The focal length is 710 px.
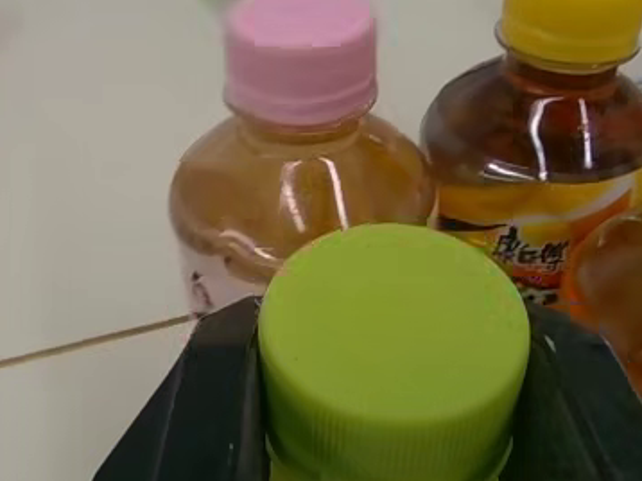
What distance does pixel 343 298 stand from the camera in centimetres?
8.2

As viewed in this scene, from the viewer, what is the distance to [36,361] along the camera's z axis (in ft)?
0.87

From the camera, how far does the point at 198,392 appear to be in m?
0.07

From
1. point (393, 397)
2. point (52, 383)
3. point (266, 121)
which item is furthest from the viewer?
point (52, 383)

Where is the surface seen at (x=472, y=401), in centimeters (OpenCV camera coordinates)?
(1.5, 1.6, 7.2)

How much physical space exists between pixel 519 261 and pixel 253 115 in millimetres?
75

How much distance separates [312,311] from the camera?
0.263 ft

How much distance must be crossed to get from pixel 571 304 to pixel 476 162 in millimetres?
42

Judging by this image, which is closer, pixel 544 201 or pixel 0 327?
pixel 544 201

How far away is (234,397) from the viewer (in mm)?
69

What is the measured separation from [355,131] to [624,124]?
63mm

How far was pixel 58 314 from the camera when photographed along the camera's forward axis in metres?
0.28

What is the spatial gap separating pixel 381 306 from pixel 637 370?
63 millimetres

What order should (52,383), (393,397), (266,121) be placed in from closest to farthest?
1. (393,397)
2. (266,121)
3. (52,383)

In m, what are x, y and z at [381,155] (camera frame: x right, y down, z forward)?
(0.013, -0.018, 0.150)

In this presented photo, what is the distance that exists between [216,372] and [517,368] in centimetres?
3.2

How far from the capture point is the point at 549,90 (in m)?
0.16

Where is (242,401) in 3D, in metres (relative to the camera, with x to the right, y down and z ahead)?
(-0.008, 0.016, 0.069)

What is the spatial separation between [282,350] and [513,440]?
0.03 m

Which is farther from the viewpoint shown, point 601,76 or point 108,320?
point 108,320

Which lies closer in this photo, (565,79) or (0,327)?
(565,79)

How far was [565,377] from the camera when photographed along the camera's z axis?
72 mm

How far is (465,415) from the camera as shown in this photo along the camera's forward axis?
0.07 metres
